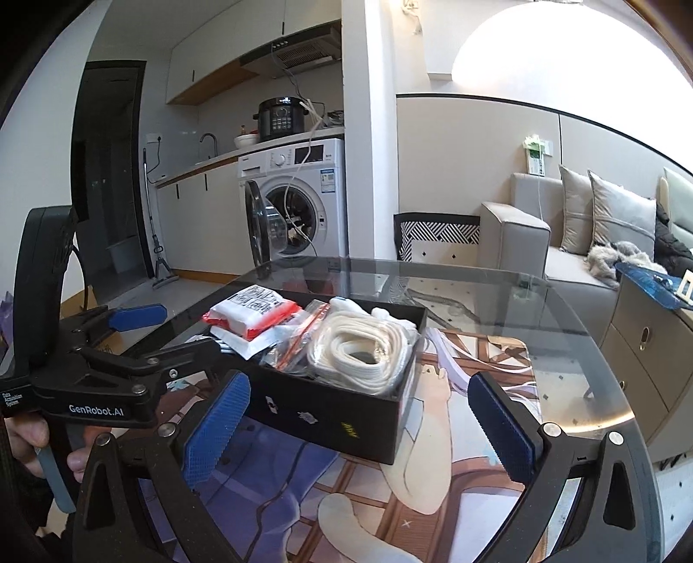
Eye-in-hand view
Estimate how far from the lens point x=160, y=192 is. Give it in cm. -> Point x=160, y=192 appears at a camera distance of 164.0 centimeters.
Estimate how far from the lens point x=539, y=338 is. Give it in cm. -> Point x=539, y=338 appears at a camera distance of 30.1 centimeters.
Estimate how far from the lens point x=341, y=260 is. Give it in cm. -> Point x=341, y=260 appears at a camera distance of 64.9 centimeters.
